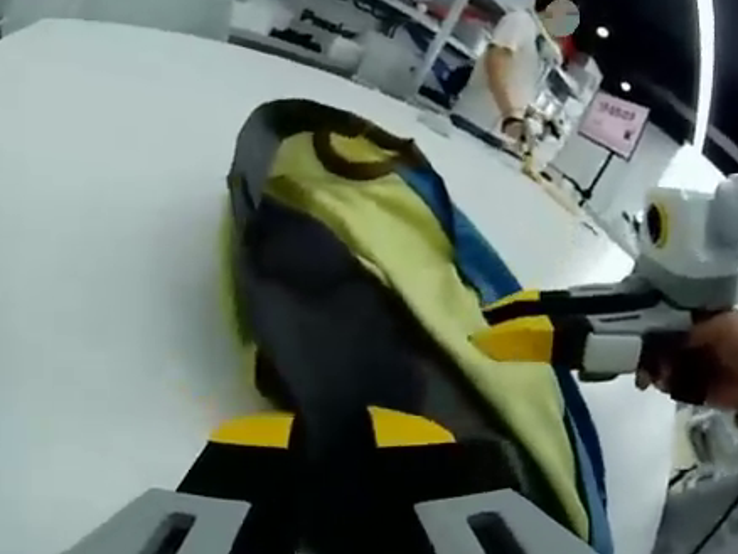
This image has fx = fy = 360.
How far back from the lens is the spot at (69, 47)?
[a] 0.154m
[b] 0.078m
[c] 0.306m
[c] 0.306m
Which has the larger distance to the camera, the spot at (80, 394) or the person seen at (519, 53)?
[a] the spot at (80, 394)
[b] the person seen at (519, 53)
[b] the person seen at (519, 53)
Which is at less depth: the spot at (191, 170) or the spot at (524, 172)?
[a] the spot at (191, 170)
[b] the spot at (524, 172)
[a] the spot at (191, 170)
